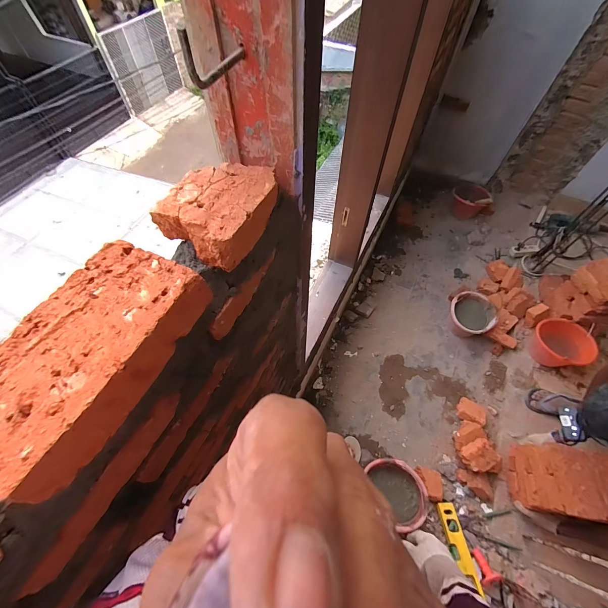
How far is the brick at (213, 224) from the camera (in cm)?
33.4
